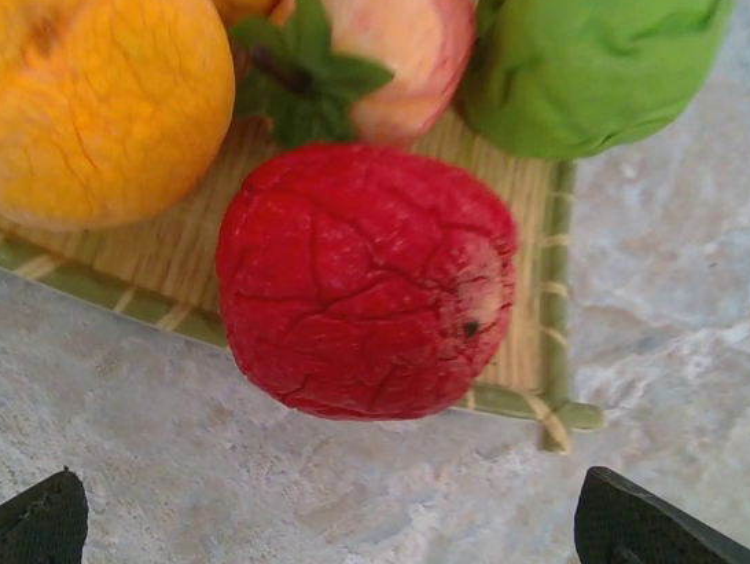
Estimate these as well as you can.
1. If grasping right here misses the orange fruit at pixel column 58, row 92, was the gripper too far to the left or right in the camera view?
right
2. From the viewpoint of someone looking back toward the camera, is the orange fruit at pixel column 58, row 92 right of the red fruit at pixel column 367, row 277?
yes
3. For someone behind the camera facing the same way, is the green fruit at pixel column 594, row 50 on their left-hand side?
no
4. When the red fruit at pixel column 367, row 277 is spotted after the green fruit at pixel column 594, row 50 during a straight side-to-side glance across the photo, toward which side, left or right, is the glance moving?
left
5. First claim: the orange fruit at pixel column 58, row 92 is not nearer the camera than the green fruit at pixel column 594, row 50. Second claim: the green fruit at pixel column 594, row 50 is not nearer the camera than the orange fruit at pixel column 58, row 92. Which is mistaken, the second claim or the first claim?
the first claim
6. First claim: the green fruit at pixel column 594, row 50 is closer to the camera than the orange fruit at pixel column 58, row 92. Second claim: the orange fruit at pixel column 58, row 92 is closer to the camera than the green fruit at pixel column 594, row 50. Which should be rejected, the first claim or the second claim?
the first claim
